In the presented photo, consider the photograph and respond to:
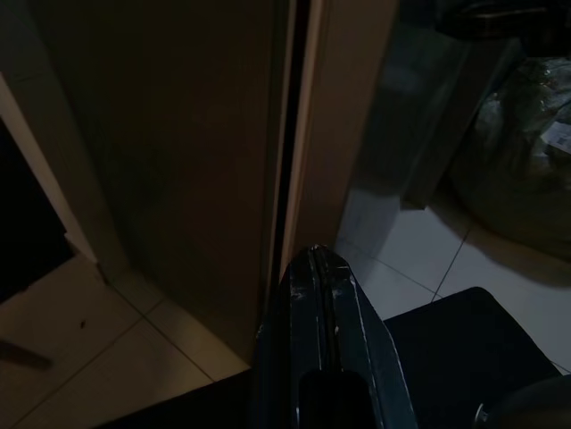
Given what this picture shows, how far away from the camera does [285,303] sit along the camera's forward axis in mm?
84

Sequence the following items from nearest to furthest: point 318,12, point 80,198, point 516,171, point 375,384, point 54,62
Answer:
1. point 375,384
2. point 318,12
3. point 54,62
4. point 80,198
5. point 516,171

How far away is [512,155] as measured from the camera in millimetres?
1075

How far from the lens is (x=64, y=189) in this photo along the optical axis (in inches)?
30.76

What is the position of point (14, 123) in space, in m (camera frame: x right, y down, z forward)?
(-0.538, -0.175, 0.704)

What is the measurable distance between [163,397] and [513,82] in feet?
4.271

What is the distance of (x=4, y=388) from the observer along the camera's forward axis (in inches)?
32.57

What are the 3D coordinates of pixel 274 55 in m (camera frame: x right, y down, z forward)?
(-0.015, -0.149, 0.342)

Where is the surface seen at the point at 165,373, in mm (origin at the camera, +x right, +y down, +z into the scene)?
(-296, 379, 858)

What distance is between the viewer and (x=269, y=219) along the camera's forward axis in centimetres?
49.5

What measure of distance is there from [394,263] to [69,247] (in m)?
0.984

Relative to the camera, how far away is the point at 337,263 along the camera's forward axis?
0.091 metres

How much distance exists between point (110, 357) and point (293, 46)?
860 mm

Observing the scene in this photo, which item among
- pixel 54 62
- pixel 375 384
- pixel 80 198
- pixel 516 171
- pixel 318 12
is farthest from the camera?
pixel 516 171

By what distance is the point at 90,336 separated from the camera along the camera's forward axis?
2.955 ft

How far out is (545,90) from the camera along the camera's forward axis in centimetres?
100.5

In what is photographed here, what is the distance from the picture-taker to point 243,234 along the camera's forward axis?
1.830ft

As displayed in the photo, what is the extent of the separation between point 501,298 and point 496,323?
112 mm

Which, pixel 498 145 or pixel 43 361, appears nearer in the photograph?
pixel 43 361

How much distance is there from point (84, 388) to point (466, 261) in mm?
1134

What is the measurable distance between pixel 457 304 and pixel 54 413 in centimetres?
105.3

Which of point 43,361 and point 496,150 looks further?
point 496,150
